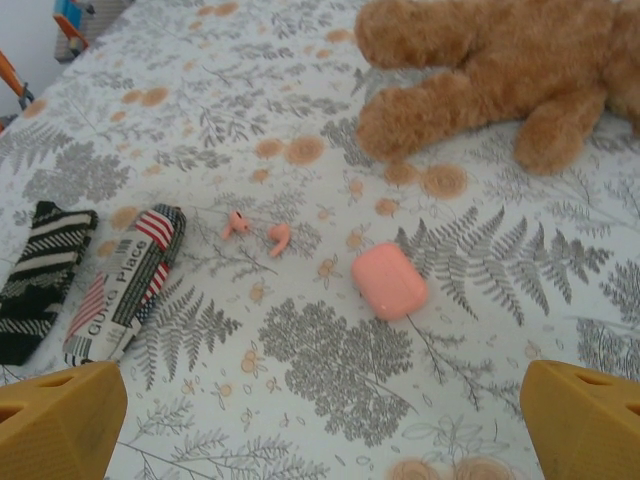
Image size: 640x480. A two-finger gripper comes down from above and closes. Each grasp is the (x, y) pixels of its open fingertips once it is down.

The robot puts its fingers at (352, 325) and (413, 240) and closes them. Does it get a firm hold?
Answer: Yes

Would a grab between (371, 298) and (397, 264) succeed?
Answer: No

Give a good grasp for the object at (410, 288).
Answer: [[351, 305], [424, 265]]

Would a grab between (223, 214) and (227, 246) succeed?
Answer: No

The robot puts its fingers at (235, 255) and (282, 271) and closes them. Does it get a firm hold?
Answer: No

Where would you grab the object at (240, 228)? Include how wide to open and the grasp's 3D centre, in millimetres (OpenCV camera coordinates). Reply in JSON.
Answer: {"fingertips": [[237, 254], [240, 200]], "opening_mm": 63, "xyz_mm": [-79, -12, 377]}

